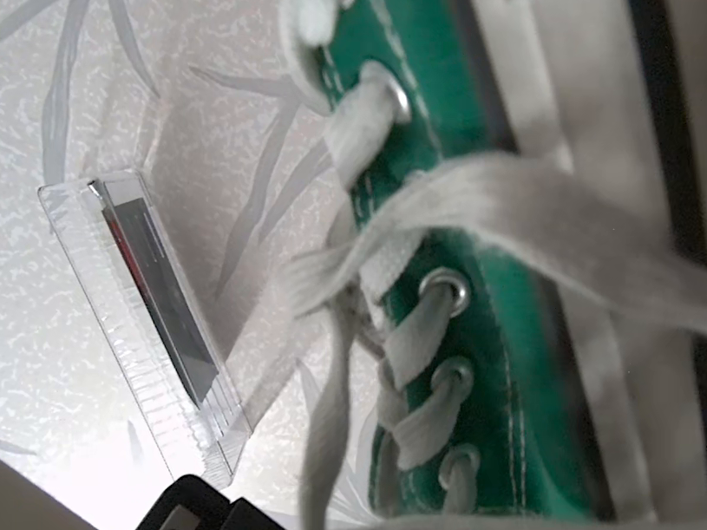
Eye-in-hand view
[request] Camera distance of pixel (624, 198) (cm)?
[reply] 5.8 centimetres
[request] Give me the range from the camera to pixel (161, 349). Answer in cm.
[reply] 67.2 centimetres
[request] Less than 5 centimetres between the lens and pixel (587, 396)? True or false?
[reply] False
